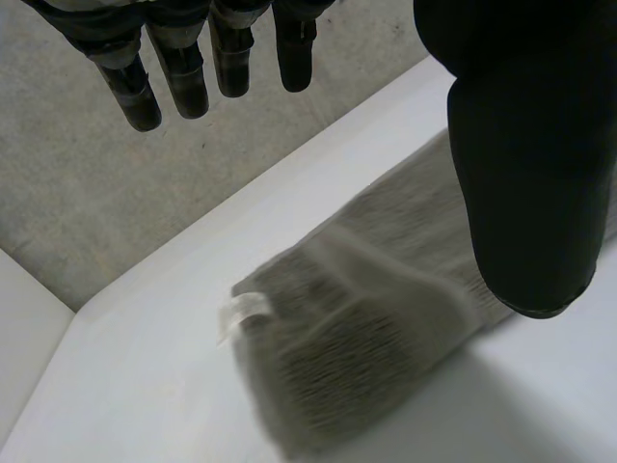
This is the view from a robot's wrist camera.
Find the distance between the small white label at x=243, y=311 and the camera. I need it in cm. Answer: 33.4
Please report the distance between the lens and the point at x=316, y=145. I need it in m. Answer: 0.654
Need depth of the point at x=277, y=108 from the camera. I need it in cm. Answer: 68.1
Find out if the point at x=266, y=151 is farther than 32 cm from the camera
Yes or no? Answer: yes
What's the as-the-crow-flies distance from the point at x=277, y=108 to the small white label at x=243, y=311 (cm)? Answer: 45.6
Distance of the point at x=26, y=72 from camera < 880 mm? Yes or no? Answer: yes
